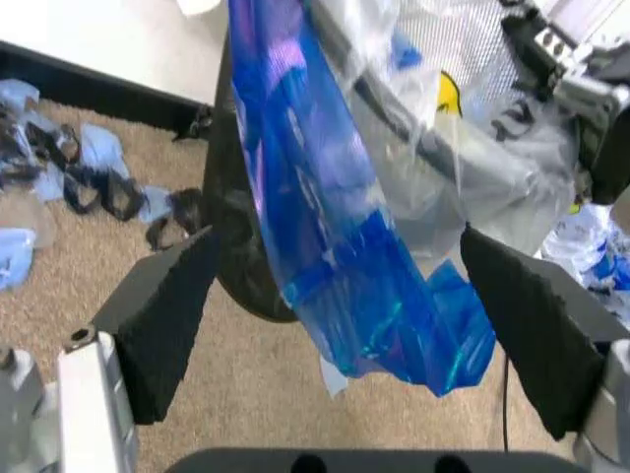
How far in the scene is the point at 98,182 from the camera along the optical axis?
397 millimetres

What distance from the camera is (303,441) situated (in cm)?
40.4

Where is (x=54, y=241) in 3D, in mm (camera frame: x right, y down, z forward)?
(-289, 3, 357)

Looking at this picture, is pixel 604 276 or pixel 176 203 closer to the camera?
pixel 176 203

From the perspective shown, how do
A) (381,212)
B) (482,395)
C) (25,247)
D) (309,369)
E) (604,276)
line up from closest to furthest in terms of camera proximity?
(381,212)
(25,247)
(309,369)
(482,395)
(604,276)

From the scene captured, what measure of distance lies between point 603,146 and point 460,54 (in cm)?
12.3

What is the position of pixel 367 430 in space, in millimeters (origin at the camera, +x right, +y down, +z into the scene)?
(80, 207, 460)

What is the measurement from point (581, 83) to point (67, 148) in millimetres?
515

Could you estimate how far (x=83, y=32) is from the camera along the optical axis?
38.8 cm

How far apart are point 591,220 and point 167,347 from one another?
0.934 metres

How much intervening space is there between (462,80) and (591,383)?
248 millimetres

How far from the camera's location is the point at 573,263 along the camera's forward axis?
716 mm

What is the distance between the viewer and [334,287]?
0.440ft

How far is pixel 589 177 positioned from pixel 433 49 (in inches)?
5.49

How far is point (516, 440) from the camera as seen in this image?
61.2 centimetres

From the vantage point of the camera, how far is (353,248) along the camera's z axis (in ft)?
0.405

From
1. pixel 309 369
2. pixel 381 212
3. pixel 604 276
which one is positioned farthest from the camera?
pixel 604 276

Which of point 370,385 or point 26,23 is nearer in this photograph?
point 26,23

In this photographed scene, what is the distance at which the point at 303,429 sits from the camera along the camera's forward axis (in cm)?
41.2

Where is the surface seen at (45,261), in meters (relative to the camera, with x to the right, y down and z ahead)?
(-0.288, 0.019, 0.344)

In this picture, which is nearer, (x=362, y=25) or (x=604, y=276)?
(x=362, y=25)

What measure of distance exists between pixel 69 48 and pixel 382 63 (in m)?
0.444

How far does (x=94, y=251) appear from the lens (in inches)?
14.74
